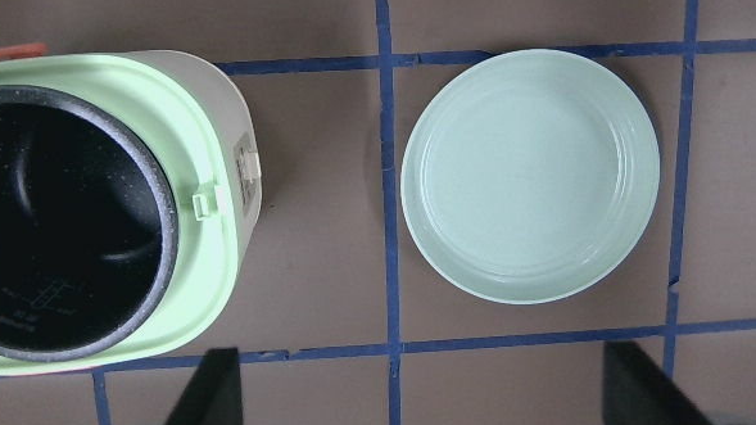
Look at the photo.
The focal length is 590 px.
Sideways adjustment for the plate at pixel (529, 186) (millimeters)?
110 millimeters to the right
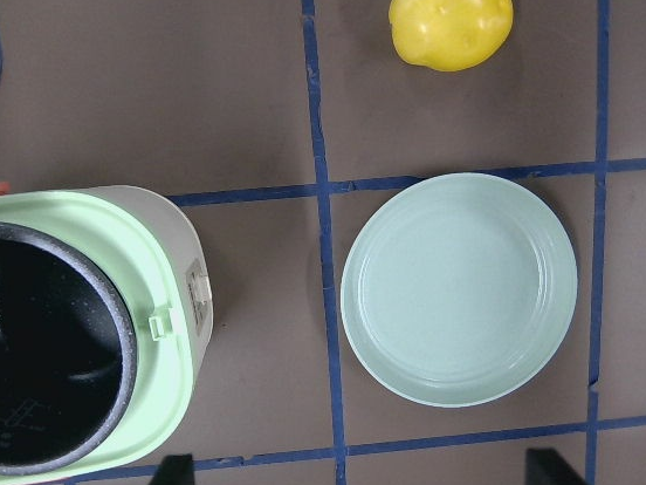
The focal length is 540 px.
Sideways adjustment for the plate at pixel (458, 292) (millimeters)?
109 millimeters to the right
